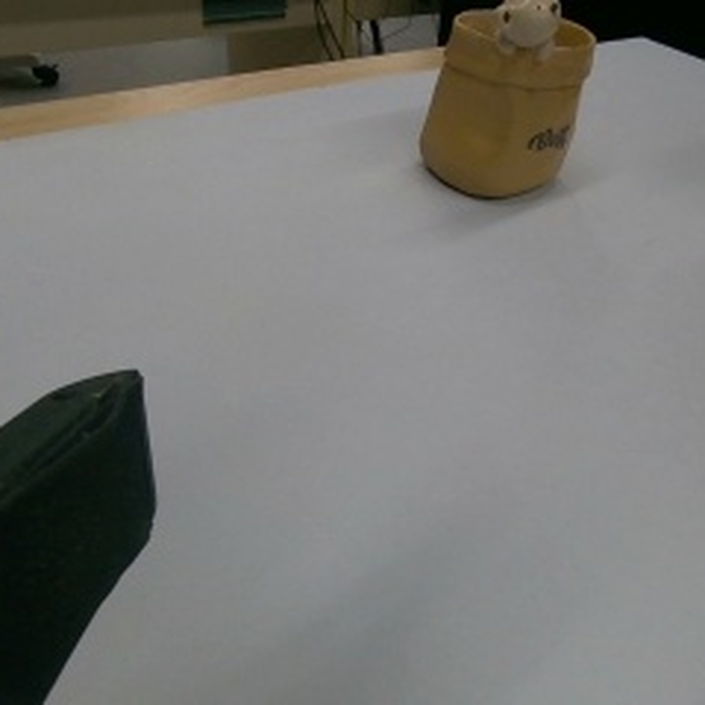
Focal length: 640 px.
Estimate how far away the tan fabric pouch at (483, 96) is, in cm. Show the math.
Physical size ≈ 7.5 cm
Endpoints: (435, 83), (573, 122)
Size in the image = √((573 − 435)² + (122 − 83)²) = 143 px
Depth = focal length × physical size / size in the image = 640 × 7.5 / 143 = 33.6 cm
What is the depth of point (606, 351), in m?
0.257
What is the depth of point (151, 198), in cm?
30.7
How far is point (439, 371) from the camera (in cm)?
23.7
